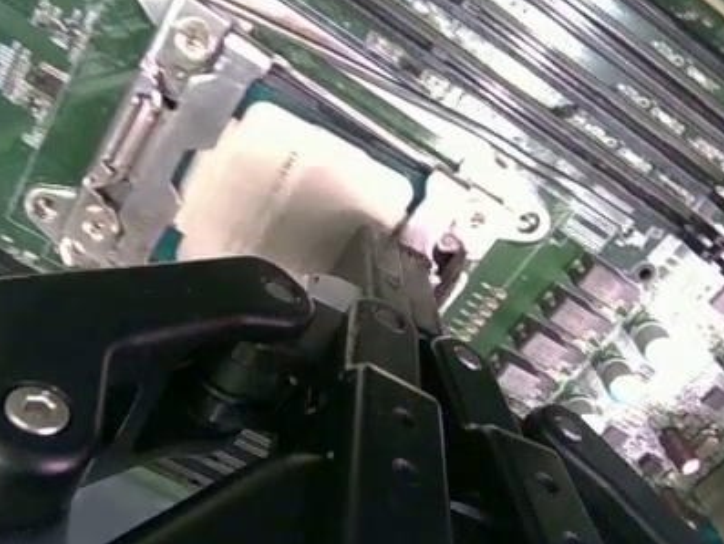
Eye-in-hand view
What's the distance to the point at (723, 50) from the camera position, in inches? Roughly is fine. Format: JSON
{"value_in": 6}

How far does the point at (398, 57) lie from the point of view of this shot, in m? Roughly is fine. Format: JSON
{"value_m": 0.15}

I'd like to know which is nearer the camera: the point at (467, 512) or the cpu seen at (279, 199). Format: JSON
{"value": "point at (467, 512)"}

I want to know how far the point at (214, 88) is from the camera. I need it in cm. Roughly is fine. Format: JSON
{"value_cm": 15}

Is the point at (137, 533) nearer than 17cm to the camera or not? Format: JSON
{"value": true}

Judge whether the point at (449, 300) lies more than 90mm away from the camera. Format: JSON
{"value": true}

